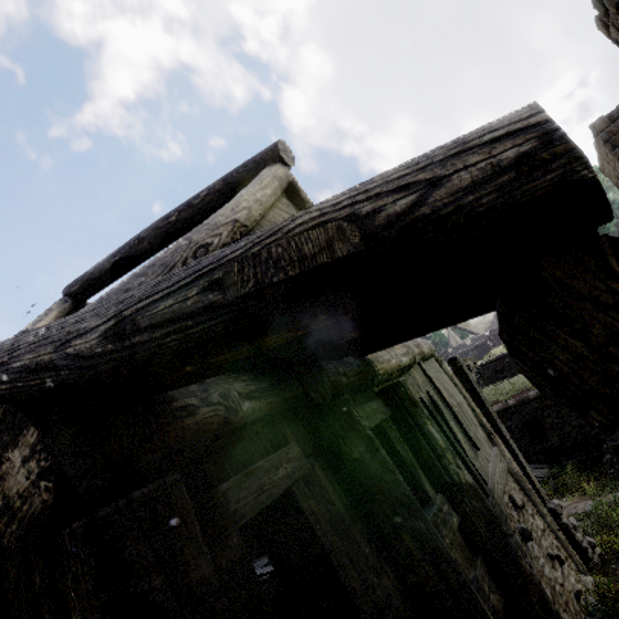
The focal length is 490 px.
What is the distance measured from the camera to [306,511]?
3.28 metres

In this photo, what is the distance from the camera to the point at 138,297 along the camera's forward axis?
193 cm

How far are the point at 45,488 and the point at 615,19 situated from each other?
11956mm

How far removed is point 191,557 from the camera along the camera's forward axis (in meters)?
2.01

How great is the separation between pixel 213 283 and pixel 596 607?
959 cm

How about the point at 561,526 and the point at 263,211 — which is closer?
the point at 263,211

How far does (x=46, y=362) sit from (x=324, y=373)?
303cm

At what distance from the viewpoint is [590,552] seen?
10.8 m

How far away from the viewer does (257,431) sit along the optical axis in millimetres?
3506

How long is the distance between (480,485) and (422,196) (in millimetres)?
6751

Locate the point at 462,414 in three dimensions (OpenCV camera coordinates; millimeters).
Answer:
(2741, 1866, 9214)

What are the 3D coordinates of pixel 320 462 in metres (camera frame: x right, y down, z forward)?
(0.07, 1.18, 4.00)

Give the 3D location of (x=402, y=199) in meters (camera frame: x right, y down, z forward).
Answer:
(0.29, -0.35, 1.52)

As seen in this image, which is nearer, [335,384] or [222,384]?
[222,384]

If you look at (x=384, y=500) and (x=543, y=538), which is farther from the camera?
(x=543, y=538)

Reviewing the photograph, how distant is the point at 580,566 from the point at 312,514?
8875 millimetres

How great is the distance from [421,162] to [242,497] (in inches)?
82.1

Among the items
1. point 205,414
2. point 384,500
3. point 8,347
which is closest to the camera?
point 8,347

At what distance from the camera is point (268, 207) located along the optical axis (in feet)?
19.0

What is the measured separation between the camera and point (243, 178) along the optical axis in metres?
7.00

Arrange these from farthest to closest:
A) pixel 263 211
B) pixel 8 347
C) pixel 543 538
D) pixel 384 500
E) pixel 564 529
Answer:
1. pixel 564 529
2. pixel 543 538
3. pixel 263 211
4. pixel 384 500
5. pixel 8 347

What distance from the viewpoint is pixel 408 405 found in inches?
239

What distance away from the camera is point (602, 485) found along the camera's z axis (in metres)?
15.8
